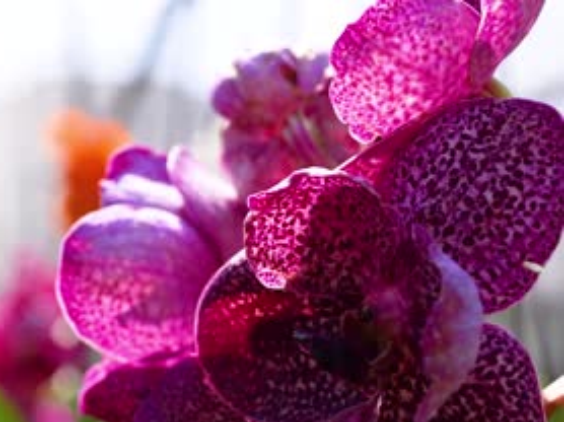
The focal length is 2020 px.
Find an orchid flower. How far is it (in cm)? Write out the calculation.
Location: (147, 254)
Edges: (102, 352), (193, 159)
Apparent span = √((193 − 102)² + (352 − 159)²) = 213 px
Actual span ≈ 4.3 cm
Depth = focal length × actual span / apparent span = 2020 × 4.3 / 213 = 40.8 cm
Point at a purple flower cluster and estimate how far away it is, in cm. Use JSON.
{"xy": [19, 341], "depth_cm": 107.7}
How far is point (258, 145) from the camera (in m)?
0.41
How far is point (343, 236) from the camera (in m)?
0.38
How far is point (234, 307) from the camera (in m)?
0.38
